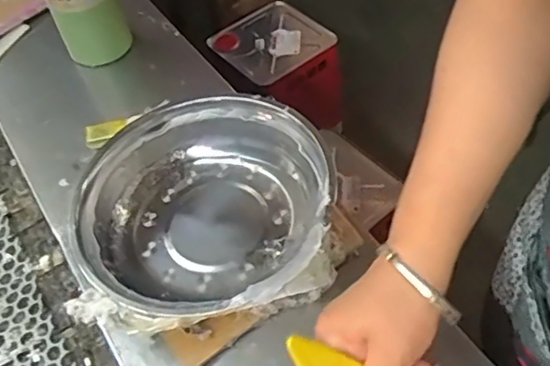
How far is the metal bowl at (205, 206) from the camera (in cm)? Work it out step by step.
Opposite edges: (76, 203), (333, 203)
True size ≈ 22.2 cm
Size in the image = 333 - 76 = 257 px
Focal length ≈ 600 px
Distance from the camera = focal length · true size / size in the image = 600 · 22.2 / 257 = 51.8 cm
